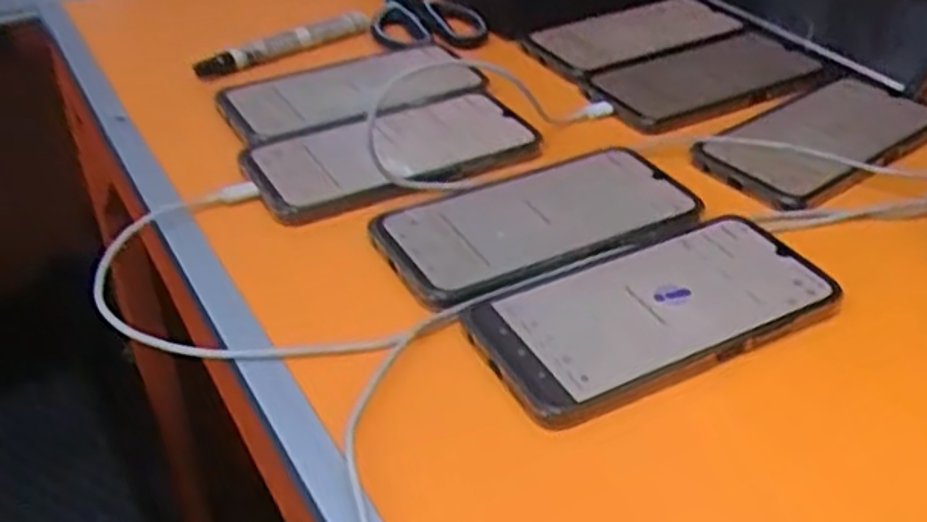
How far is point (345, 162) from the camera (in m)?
0.52
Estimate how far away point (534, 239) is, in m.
0.47
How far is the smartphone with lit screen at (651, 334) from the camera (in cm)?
41.6
